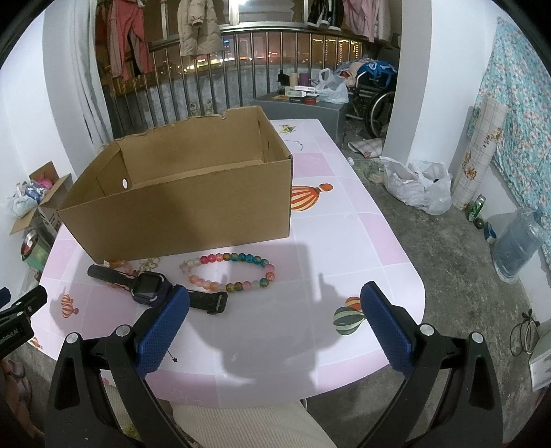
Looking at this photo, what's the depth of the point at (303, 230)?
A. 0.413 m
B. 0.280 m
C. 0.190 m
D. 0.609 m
B.
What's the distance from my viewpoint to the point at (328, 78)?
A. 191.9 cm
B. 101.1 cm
B.
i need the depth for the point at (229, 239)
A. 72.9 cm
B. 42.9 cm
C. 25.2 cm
C.
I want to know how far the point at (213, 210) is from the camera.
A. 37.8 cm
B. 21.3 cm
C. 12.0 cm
B.
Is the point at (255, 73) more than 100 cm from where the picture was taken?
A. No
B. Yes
B.
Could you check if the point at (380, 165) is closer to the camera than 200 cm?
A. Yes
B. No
A.
